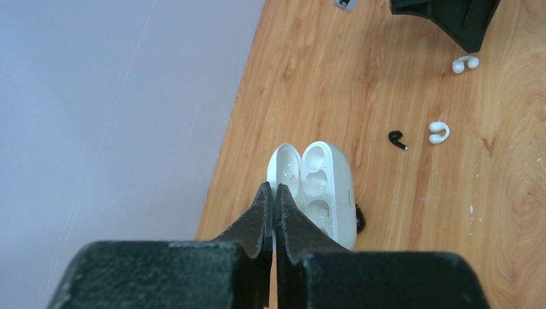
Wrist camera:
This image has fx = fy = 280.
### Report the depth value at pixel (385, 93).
About 41.6 cm.

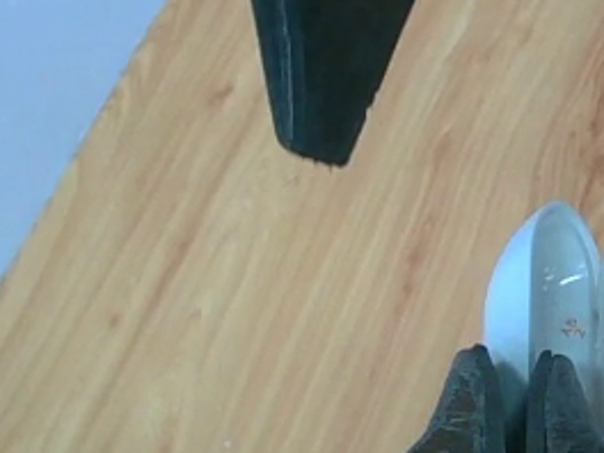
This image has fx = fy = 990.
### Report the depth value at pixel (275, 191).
About 56.1 cm.

